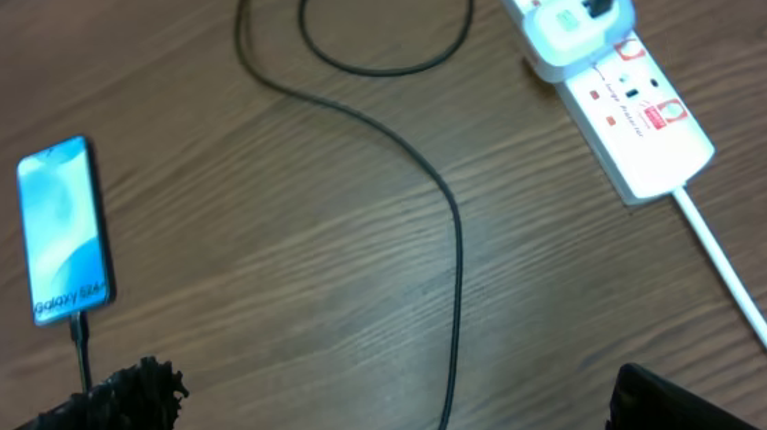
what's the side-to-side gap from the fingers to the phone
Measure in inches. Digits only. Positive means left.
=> +11.6
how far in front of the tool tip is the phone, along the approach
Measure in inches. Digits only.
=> 11.0
